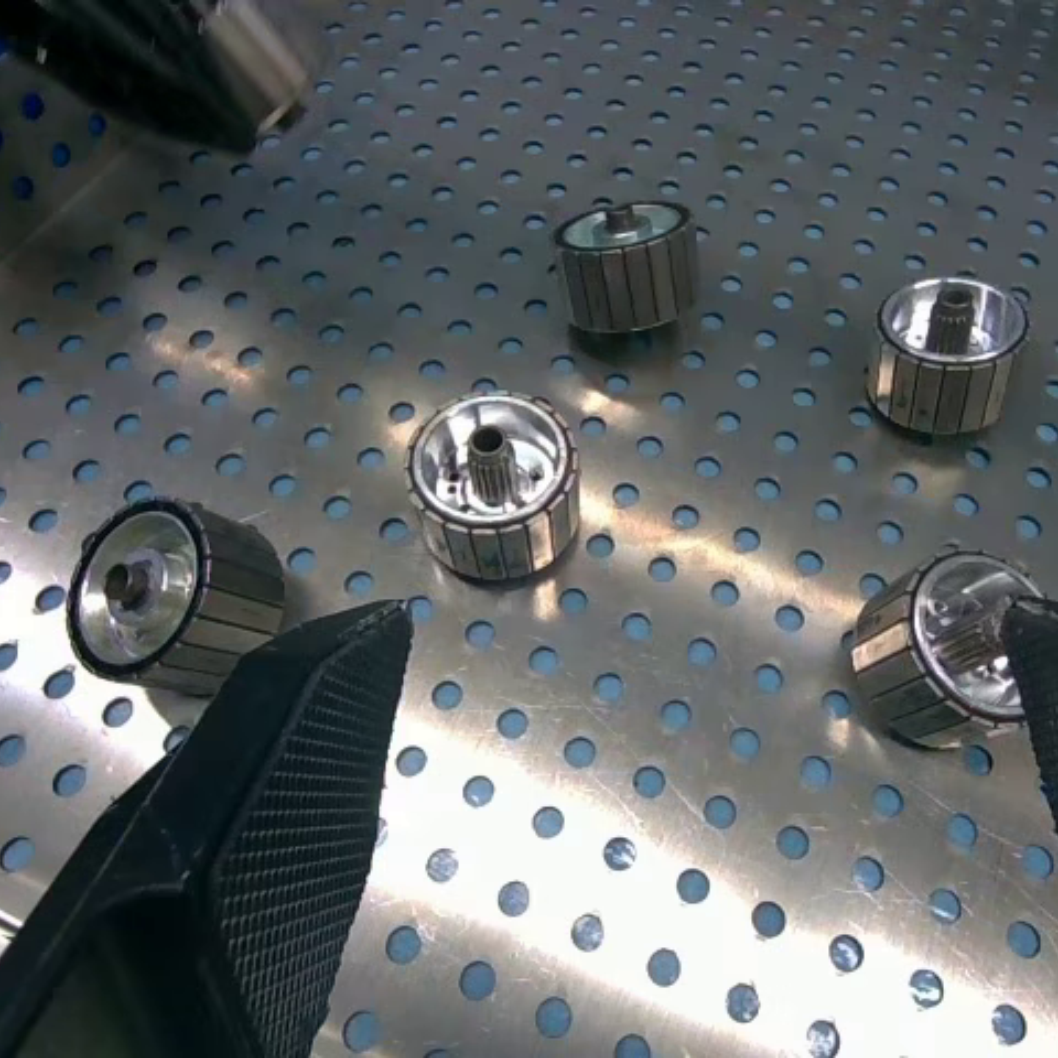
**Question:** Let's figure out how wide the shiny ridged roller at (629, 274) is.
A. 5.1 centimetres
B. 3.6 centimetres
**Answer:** B. 3.6 centimetres

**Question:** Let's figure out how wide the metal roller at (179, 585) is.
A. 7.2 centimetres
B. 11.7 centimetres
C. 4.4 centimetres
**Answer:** C. 4.4 centimetres

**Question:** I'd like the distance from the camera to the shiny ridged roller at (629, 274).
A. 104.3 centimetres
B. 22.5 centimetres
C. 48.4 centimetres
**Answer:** B. 22.5 centimetres

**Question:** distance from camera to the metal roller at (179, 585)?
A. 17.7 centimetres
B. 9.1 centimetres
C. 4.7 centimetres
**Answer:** A. 17.7 centimetres

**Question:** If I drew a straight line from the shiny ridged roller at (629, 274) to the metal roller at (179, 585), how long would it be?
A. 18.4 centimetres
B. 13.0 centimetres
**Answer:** B. 13.0 centimetres

